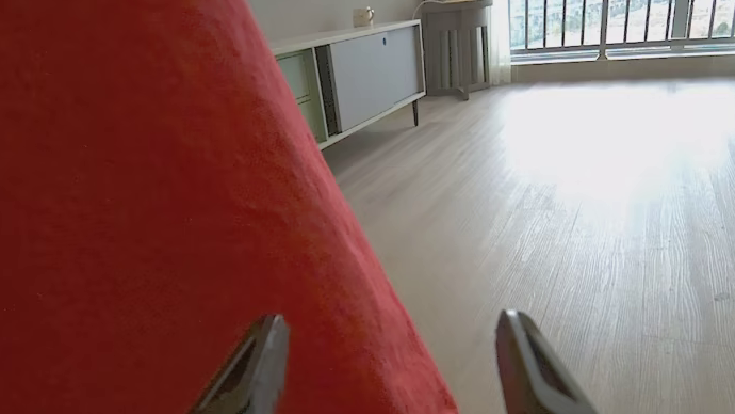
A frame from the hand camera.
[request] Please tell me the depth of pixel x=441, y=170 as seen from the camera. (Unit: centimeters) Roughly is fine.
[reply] Seen from the camera, pixel x=441, y=170 lies at a depth of 202 cm.
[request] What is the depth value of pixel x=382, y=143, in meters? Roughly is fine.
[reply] The distance from the camera to pixel x=382, y=143 is 2.52 m.
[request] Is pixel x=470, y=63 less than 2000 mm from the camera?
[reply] no
